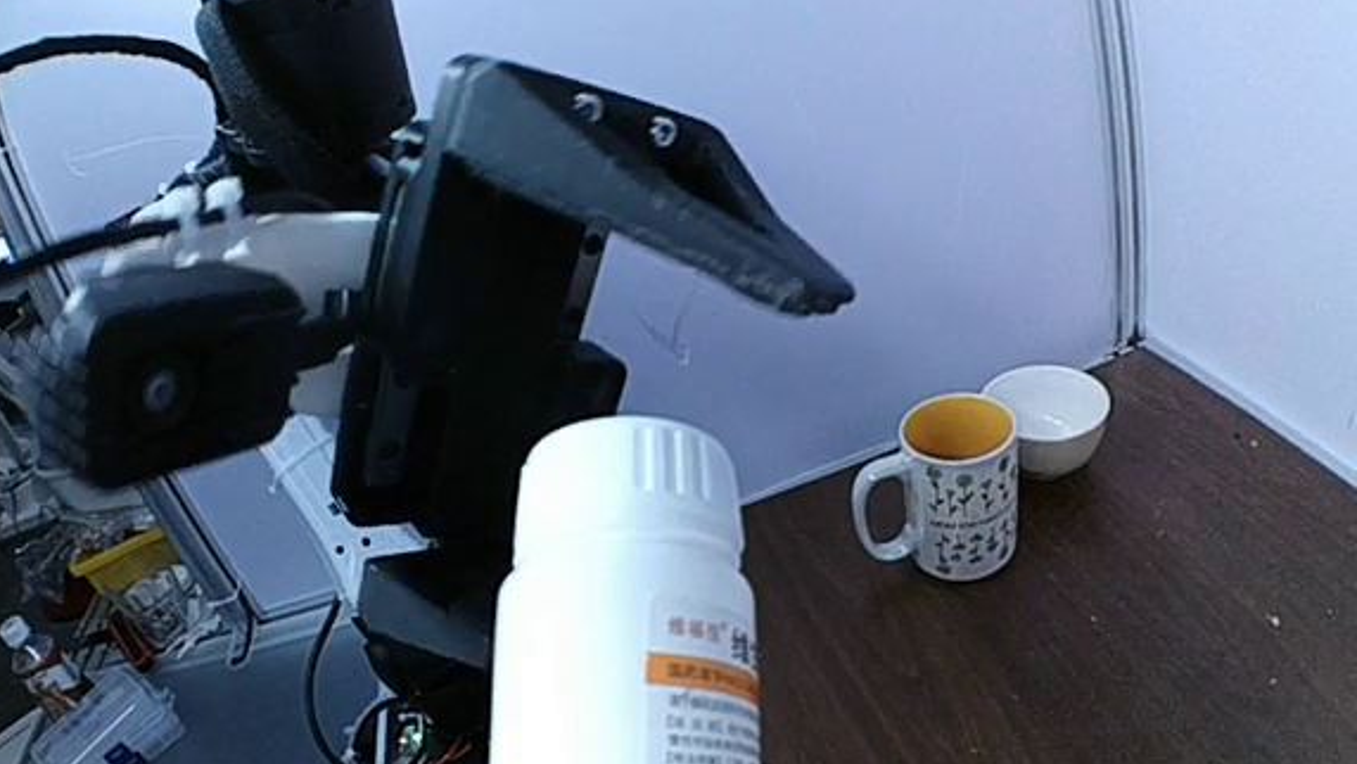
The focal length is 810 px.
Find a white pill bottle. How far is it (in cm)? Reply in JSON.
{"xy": [622, 677], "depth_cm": 7.8}
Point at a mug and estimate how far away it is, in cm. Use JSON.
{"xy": [957, 489], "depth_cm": 51.7}
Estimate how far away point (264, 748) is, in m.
0.601
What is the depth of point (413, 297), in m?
0.162
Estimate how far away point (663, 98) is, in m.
0.626
